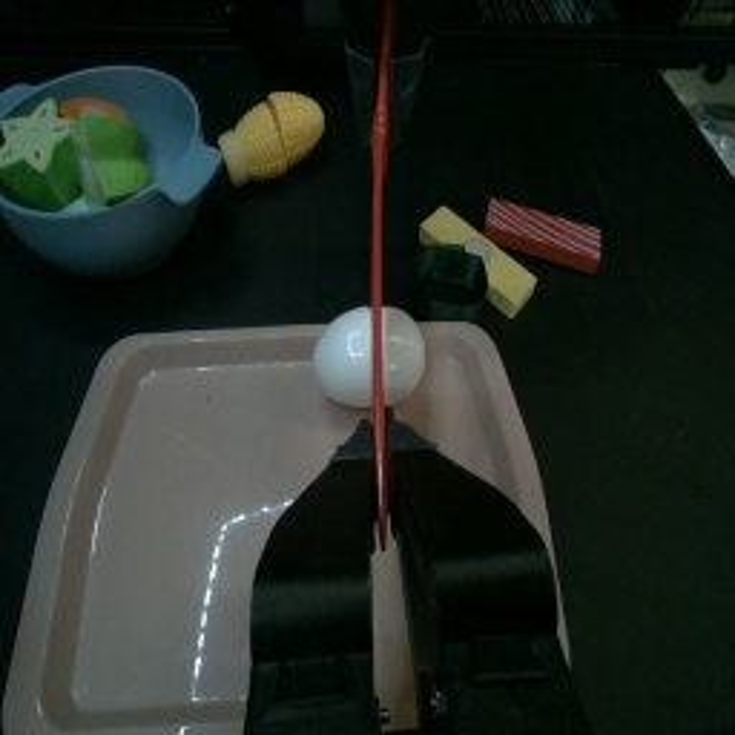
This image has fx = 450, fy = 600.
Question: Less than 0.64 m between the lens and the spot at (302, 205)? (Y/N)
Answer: Y

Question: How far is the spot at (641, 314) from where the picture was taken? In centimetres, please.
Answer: I'd estimate 29 cm.

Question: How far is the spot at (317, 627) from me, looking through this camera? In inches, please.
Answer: 3 in or so.

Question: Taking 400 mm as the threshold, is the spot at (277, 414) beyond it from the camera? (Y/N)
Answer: N

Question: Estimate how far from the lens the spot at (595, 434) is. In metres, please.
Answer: I'd say 0.25 m.

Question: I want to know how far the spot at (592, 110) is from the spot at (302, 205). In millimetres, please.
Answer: The distance is about 288 mm.

